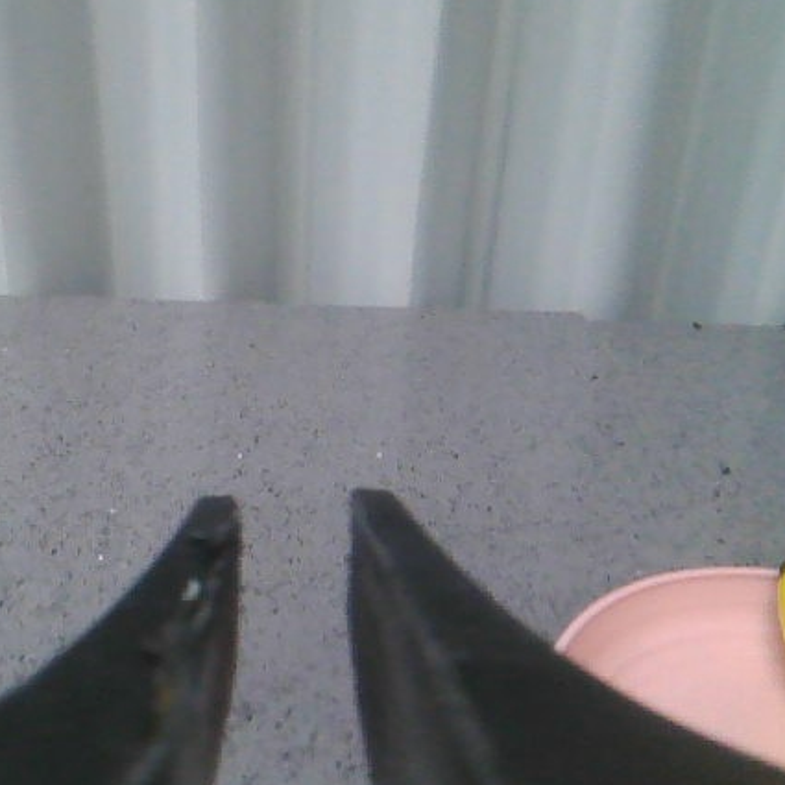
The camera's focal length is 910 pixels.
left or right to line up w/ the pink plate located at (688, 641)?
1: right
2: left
1

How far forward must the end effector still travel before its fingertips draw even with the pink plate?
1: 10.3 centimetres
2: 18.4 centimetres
2

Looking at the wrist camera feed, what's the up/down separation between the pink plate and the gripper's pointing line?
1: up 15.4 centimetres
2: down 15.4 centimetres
2

